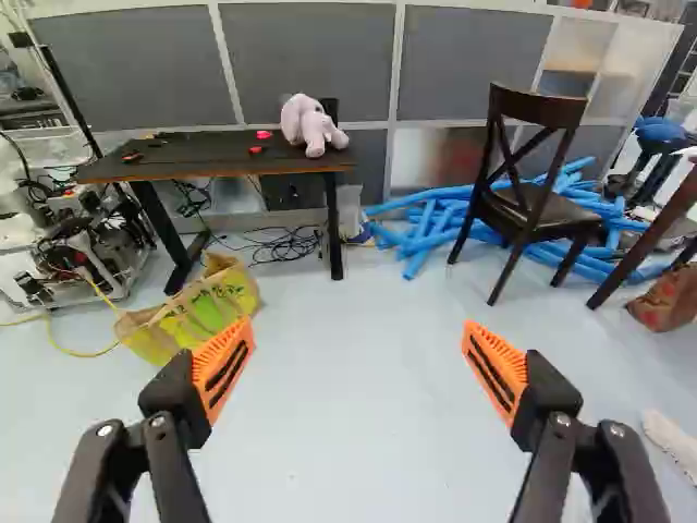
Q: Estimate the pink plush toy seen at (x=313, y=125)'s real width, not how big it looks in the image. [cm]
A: My estimate is 26.3 centimetres.
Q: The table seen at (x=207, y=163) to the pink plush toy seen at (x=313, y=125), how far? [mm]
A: About 447 millimetres, straight-line.
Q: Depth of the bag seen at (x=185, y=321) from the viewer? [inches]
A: Close to 39.1 inches.
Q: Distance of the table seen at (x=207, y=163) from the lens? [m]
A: About 1.027 metres.
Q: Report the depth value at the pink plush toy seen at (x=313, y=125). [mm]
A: It's 1052 millimetres away.
